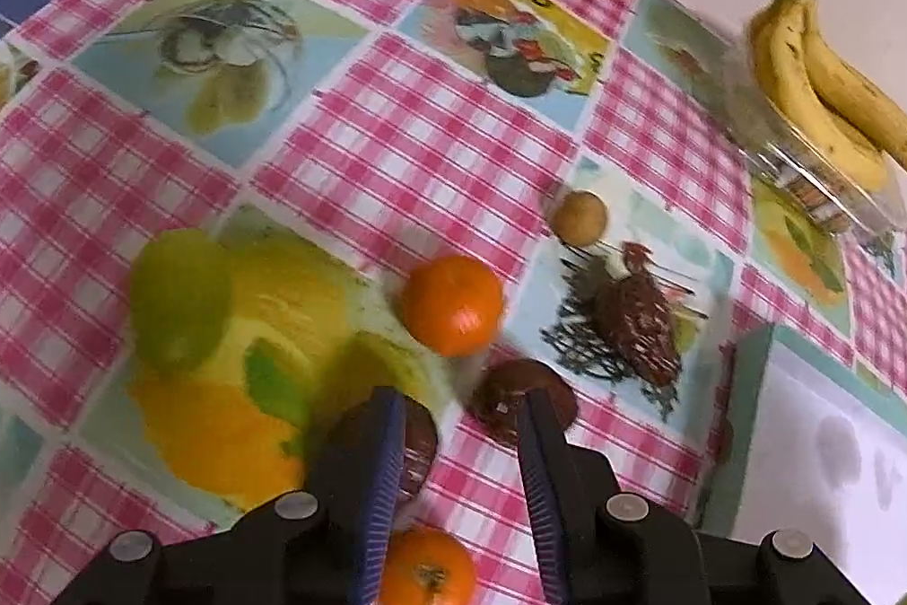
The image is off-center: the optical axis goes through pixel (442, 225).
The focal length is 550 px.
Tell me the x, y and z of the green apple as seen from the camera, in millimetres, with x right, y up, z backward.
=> [-82, -13, -150]
